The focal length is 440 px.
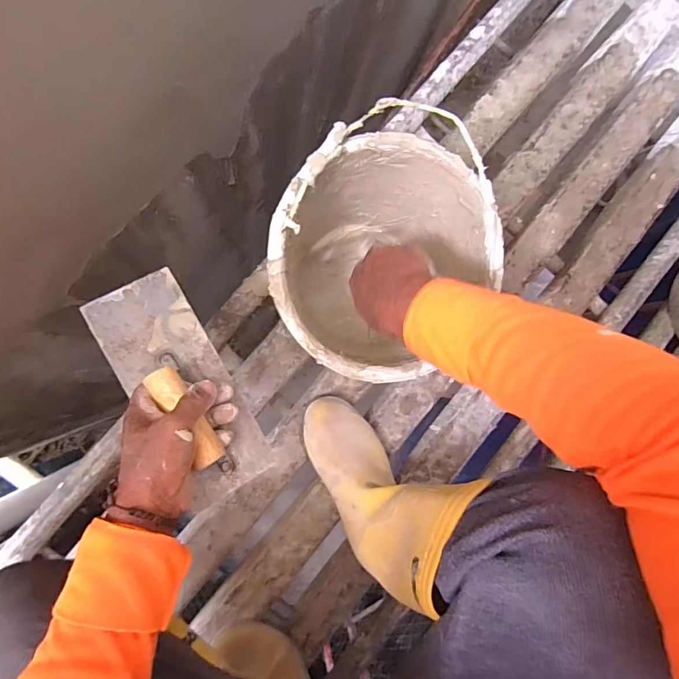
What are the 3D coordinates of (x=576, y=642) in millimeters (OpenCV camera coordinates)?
(126, 161, 233)

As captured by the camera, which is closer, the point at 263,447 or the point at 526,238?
the point at 263,447

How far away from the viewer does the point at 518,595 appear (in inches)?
10.37

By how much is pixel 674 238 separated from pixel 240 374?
2.583ft

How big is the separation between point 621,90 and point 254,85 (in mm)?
638

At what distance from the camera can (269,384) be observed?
0.673m

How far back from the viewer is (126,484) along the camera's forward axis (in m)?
0.349

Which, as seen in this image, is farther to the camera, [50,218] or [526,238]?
[526,238]

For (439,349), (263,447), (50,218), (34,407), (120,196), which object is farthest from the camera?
(34,407)

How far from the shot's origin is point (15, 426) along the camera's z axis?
0.939 meters

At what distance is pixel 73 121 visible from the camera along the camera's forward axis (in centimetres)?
50.6

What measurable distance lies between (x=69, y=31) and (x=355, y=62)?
2.141 ft

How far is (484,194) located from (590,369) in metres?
0.309

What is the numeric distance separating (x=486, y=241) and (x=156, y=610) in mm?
494

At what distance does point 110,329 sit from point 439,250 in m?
0.435

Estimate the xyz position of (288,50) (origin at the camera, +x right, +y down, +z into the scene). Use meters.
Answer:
(-0.079, -0.452, 0.701)

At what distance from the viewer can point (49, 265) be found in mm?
614

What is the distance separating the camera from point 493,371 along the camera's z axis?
0.330 meters

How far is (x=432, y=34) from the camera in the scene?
1.265m

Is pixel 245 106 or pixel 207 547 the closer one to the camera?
pixel 207 547

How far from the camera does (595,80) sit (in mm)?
777

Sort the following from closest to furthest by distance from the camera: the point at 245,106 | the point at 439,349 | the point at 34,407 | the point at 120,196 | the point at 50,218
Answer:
1. the point at 439,349
2. the point at 50,218
3. the point at 120,196
4. the point at 245,106
5. the point at 34,407

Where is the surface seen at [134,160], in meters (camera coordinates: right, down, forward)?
(-0.285, -0.247, 0.619)
